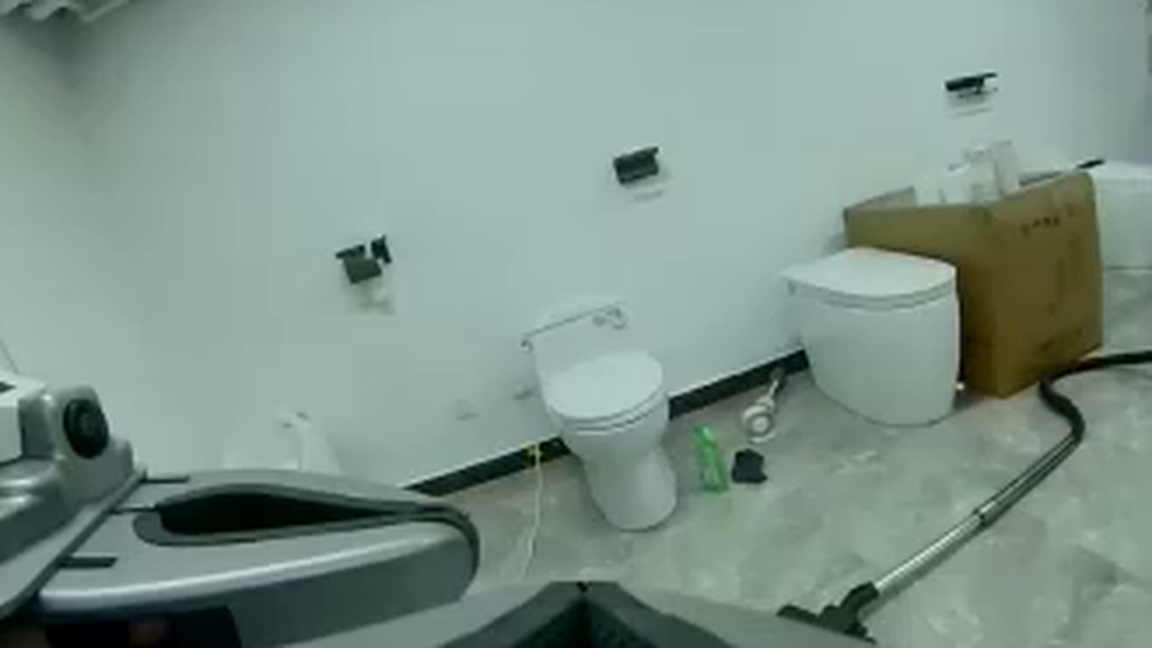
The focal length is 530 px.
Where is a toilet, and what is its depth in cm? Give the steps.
Location: (604, 401)
Edges: (564, 443), (664, 393)
Size in pixels = √((664 - 564)² + (443 - 393)²) = 112 px
True size ≈ 30.8 cm
Distance = focal length · true size / size in pixels = 530 · 30.8 / 112 = 145.8 cm
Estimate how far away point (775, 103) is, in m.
2.118
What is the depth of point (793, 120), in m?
2.138
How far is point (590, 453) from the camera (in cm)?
146.7
